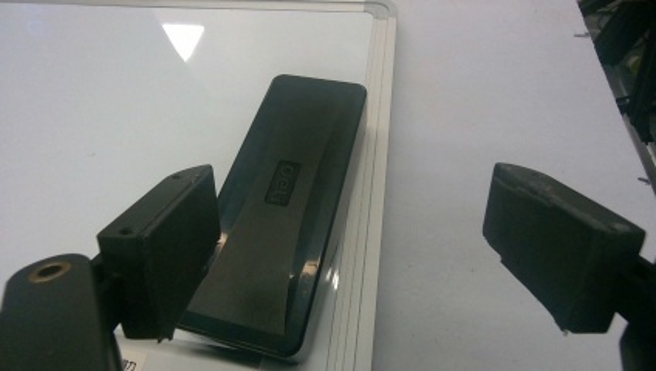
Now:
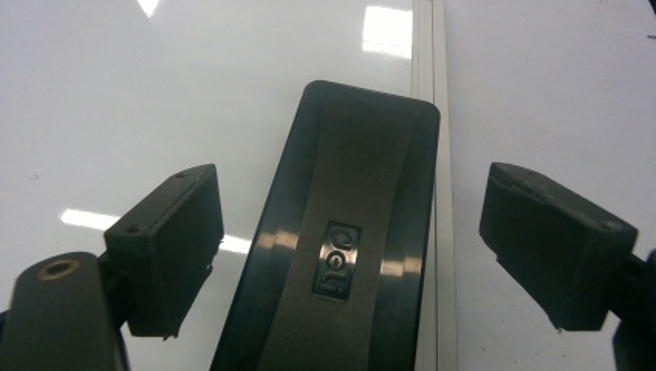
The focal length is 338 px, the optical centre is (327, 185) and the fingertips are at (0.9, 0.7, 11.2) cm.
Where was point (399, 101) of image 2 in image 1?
[337, 84]
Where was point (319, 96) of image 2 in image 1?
[280, 86]
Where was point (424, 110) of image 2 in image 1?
[354, 89]
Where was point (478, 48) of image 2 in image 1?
[427, 52]
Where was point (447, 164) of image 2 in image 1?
[385, 138]
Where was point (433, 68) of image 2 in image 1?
[383, 67]
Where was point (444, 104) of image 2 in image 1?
[388, 92]
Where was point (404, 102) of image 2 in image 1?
[340, 85]
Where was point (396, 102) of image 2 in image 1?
[334, 86]
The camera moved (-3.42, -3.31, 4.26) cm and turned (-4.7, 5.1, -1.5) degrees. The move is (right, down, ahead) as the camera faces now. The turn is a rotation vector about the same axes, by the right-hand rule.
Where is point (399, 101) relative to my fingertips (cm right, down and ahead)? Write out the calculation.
In image 1: (337, 84)
Lens distortion: small
Without the rotation = (337, 84) rotated by (4.7, -5.1, 1.5) degrees = (310, 53)
Disparity in x = 310 - 399 = -89 px
Pixels from centre = 310 - 327 = -17 px
Depth = (focal length × move right - pixels from centre × move ahead) / disparity = (338 × (-3.42) - (-17) × 4.26) / (-89) = (-1155.96 - (-72.42)) / (-89) = -1083.54 / (-89) = 12.2 cm
Right of the camera = (x - centre x) × depth / focal length = (399 - 327) × 12.2 / 338 = 2.6 cm
Down from the camera = (y - centre y) × depth / focal length = (101 - 185) × 12.2 / 338 = -3.0 cm
Offset = (right, down, depth) - fingertips = (2.6, -3.0, 12.2) - (0.9, 0.7, 11.2) = (1.7, -3.7, 1.0) cm
Would the fingertips close on that exact spot? no
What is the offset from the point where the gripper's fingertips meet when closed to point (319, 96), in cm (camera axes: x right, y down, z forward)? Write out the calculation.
In image 1: (280, 86)
Lens distortion: small
Without the rotation = (280, 86) rotated by (4.7, -5.1, 1.5) degrees = (250, 51)
Disparity in x = 250 - 319 = -69 px
Pixels from centre = 250 - 327 = -77 px
Depth = (focal length × move right - pixels from centre × move ahead) / disparity = (338 × (-3.42) - (-77) × 4.26) / (-69) = (-1155.96 - (-328.02)) / (-69) = -827.94 / (-69) = 12.0 cm
Right of the camera = (x - centre x) × depth / focal length = (319 - 327) × 12.0 / 338 = -0.3 cm
Down from the camera = (y - centre y) × depth / focal length = (96 - 185) × 12.0 / 338 = -3.2 cm
Offset = (right, down, depth) - fingertips = (-0.3, -3.2, 12.0) - (0.9, 0.7, 11.2) = (-1.2, -3.9, 0.8) cm
Would the fingertips close on that exact spot? no
